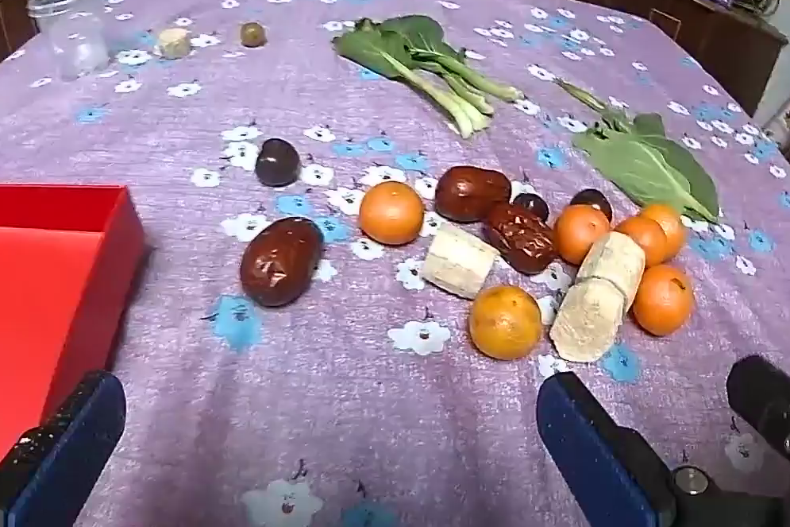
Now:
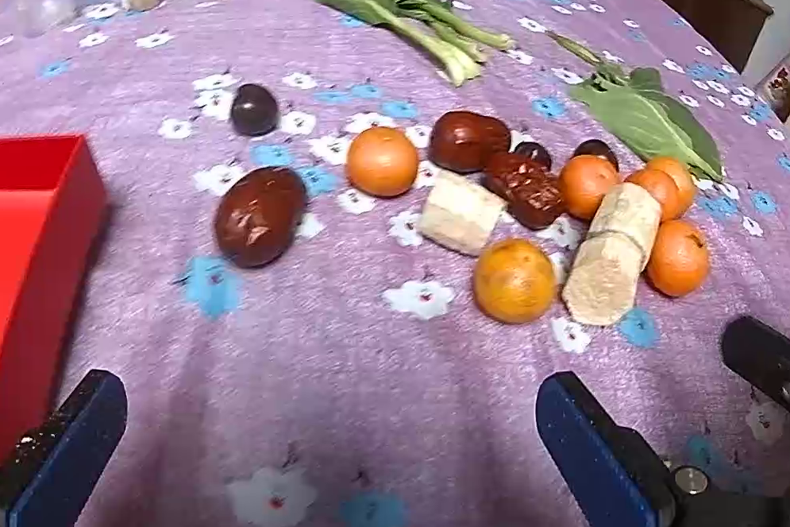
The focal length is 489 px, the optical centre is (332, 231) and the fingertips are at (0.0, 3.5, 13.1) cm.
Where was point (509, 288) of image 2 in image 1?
[498, 329]
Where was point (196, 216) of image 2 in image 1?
[224, 260]
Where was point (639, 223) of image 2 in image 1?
[622, 270]
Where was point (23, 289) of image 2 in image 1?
[73, 324]
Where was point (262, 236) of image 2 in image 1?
[282, 280]
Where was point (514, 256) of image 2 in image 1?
[503, 301]
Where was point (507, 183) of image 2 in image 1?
[504, 233]
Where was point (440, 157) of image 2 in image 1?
[444, 209]
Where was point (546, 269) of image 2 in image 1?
[533, 313]
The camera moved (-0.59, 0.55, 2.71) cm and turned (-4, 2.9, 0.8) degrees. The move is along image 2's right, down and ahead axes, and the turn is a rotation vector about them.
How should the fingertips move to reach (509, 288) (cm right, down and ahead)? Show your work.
Same point in image 1: (498, 329)
Lens distortion: small
Without the rotation = (498, 329) rotated by (4, -2.9, -0.8) degrees = (470, 291)
Disparity in x = 470 − 509 = -39 px
Pixels from centre = 470 − 332 = 138 px
Depth = (focal length × move right − pixels from centre × move ahead) ÷ disparity = (489 × (-0.59) − 138 × 2.71) ÷ (-39) = (-288.51 − 373.98) ÷ (-39) = -662.49 ÷ (-39) = 17.0 cm
Right of the camera ≈ 6.5 cm
Down from the camera ≈ 2.1 cm
Offset = (right, down, depth) − fingertips = (6.5, 2.1, 17.0) − (0.0, 3.5, 13.1) = (6.5, -1.4, 3.9) cm
Between the fingers? no
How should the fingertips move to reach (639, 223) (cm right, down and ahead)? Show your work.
Same point in image 1: (622, 270)
Lens distortion: too large to triangulate
Depth by eye ≈ 18.4 cm
Right of the camera ≈ 13.5 cm
Down from the camera ≈ -0.3 cm
Offset = (right, down, depth) − fingertips = (13.5, -0.3, 18.4) − (0.0, 3.5, 13.1) = (13.5, -3.8, 5.3) cm
Between the fingers? no
